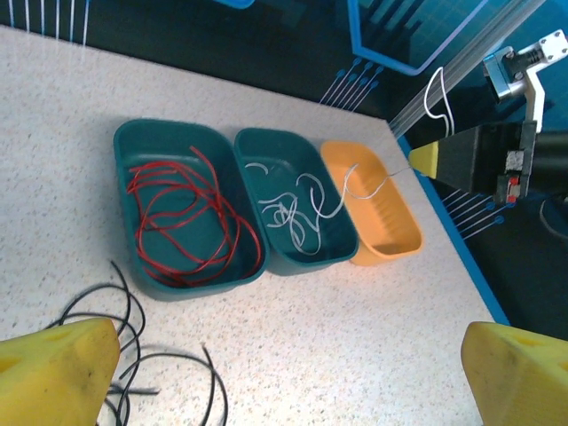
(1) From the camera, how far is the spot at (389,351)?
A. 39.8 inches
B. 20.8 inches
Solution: B. 20.8 inches
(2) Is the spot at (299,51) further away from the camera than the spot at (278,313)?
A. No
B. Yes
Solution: B. Yes
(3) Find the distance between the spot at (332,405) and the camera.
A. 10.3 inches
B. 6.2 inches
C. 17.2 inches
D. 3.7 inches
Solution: C. 17.2 inches
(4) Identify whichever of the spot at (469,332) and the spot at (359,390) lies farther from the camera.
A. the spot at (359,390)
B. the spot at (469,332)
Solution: A. the spot at (359,390)
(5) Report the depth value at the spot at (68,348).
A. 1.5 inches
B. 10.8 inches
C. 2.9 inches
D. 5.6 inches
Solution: C. 2.9 inches
